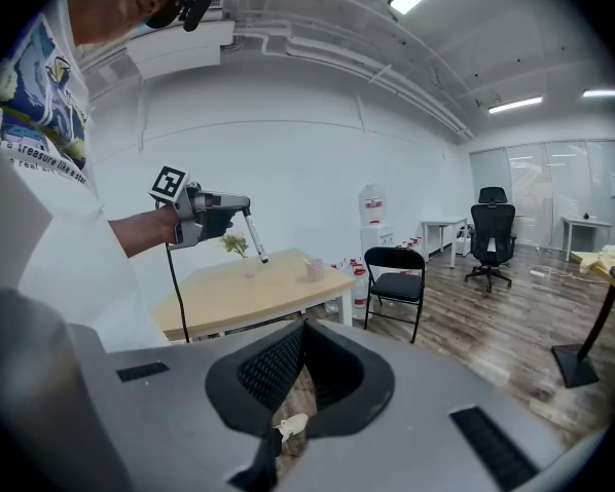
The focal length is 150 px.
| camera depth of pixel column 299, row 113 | 143.9 cm |
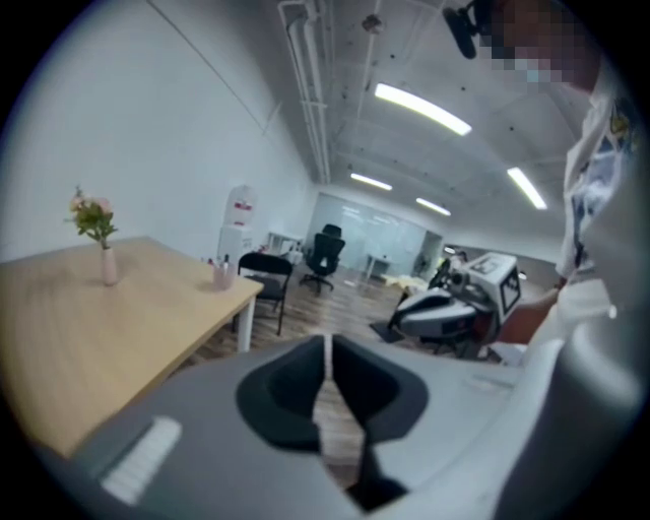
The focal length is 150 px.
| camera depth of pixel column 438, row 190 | 398.9 cm |
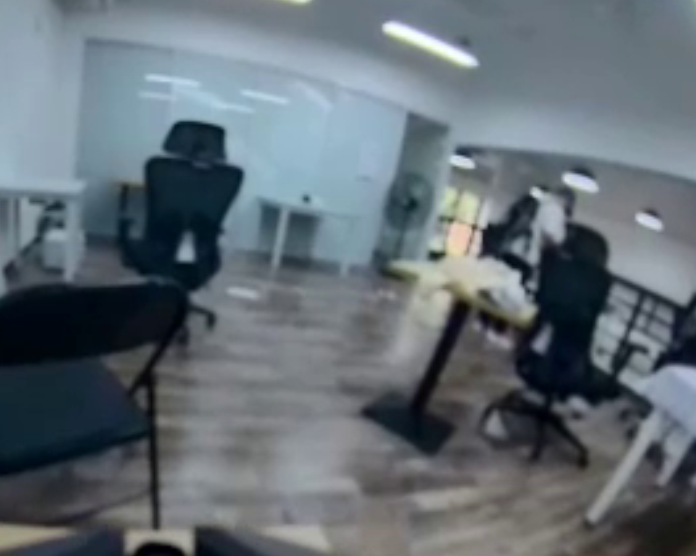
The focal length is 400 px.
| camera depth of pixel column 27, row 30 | 214.9 cm |
